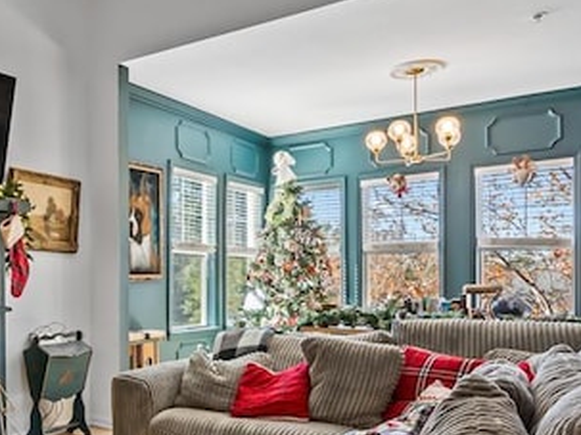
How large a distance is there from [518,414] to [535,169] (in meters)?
4.48

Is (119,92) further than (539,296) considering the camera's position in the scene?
No

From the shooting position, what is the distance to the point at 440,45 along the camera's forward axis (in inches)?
181

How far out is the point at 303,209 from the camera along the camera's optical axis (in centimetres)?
656

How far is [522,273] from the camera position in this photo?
5835mm

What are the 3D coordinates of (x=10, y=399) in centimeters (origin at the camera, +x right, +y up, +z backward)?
(-190, -123, -399)

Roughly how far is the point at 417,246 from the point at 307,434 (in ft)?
12.7

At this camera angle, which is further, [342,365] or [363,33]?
[363,33]

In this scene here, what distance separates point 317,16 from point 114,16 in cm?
165

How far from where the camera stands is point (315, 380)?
9.92ft

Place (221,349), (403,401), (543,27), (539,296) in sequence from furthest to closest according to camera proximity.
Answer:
1. (539,296)
2. (543,27)
3. (221,349)
4. (403,401)

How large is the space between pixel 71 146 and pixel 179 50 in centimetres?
110

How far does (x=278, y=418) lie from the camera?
2.93 m

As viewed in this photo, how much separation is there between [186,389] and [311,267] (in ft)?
10.8

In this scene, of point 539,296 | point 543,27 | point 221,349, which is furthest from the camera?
point 539,296

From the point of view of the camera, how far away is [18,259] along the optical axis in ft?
12.8

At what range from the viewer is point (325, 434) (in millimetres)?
2712

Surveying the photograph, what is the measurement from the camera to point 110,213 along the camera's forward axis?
15.2 feet

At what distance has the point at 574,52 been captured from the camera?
4826 mm

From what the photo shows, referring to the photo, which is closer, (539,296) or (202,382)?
(202,382)

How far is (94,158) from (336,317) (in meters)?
2.19

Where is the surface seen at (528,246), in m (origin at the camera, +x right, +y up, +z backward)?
(2.12, -0.28, -5.83)

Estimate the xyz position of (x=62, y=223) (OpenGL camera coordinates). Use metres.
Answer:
(-1.71, -0.05, -4.52)
